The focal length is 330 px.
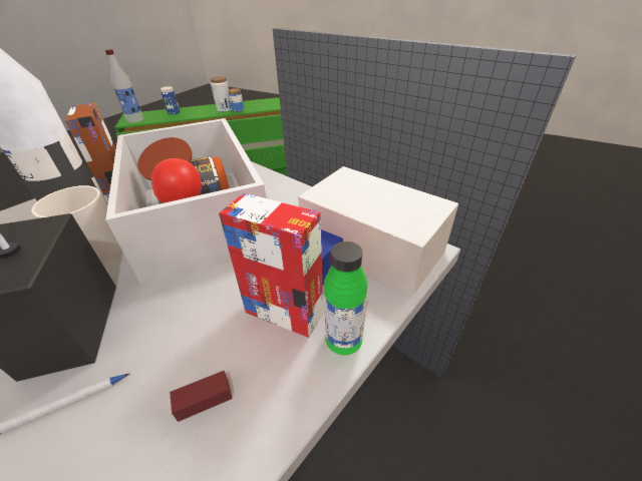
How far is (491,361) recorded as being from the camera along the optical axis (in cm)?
131.2

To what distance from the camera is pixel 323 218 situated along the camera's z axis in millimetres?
478

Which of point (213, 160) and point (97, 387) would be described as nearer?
point (97, 387)

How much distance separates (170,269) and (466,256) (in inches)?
29.98

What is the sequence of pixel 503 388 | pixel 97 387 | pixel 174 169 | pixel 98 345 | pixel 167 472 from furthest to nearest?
1. pixel 503 388
2. pixel 174 169
3. pixel 98 345
4. pixel 97 387
5. pixel 167 472

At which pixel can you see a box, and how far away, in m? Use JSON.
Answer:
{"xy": [276, 261], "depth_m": 0.340}

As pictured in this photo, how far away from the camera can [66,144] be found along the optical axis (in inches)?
20.70

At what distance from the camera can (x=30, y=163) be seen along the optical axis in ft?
1.636

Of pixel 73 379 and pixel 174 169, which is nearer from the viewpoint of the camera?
pixel 73 379

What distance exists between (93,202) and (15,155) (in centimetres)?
14.0

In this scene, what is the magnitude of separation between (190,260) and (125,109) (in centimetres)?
143.3

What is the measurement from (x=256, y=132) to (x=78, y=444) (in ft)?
5.042

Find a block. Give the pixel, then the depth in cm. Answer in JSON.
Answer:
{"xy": [200, 396], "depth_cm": 33.1}

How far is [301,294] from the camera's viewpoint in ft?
1.167

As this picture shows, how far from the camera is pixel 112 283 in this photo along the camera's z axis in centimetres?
46.8

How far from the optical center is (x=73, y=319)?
1.176ft

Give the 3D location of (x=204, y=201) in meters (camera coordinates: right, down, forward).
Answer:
(-0.156, -0.052, 0.439)

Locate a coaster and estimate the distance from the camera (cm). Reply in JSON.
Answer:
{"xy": [162, 153], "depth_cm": 57.3}

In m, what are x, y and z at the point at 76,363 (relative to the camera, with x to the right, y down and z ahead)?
(-0.279, 0.141, 0.375)

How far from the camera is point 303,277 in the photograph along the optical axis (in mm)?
336
